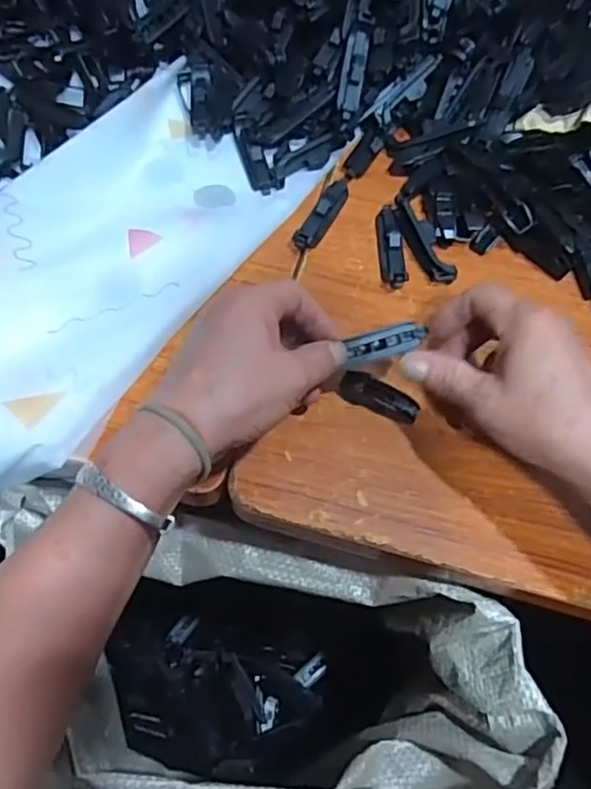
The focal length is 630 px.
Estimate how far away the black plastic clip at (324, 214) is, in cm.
47.1
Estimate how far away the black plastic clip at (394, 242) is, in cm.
46.4
